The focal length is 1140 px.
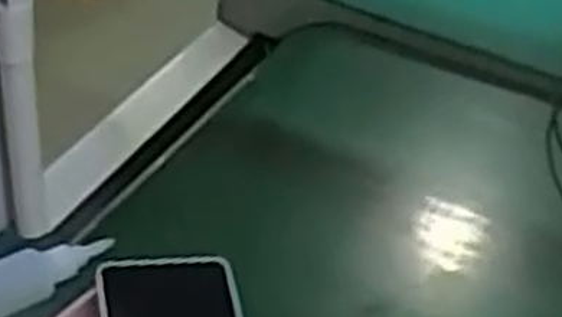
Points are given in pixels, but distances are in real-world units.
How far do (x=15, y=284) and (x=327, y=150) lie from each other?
338 millimetres

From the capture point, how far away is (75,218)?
89.3cm

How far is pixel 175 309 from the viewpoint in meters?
0.646

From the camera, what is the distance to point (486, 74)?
3.273 feet

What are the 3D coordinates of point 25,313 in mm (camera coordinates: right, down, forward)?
(-158, 96, 701)

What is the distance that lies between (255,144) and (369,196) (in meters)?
0.122

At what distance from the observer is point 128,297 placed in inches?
25.44

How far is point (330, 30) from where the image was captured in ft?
3.403

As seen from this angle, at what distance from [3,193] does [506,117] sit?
43.3cm

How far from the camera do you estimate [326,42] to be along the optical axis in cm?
102.0

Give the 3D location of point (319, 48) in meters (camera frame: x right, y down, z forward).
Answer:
(0.034, -0.098, 1.016)

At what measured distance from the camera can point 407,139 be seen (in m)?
0.955

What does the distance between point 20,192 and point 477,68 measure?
0.438m

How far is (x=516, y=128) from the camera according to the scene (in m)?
0.943

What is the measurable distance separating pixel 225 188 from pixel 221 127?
0.313ft

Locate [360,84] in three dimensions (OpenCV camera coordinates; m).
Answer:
(0.069, -0.064, 0.994)

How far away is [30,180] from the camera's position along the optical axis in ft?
2.389
